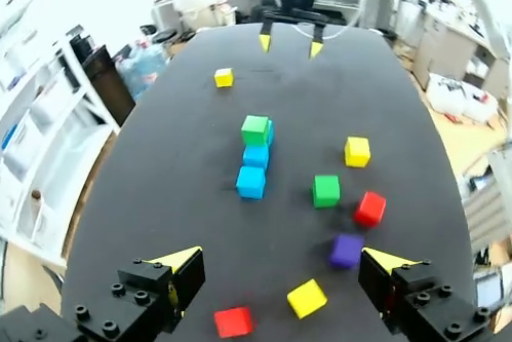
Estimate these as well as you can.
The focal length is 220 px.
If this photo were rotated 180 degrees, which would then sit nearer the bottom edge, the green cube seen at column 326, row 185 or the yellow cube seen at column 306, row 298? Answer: the green cube
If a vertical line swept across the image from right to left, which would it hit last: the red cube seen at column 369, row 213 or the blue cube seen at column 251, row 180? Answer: the blue cube
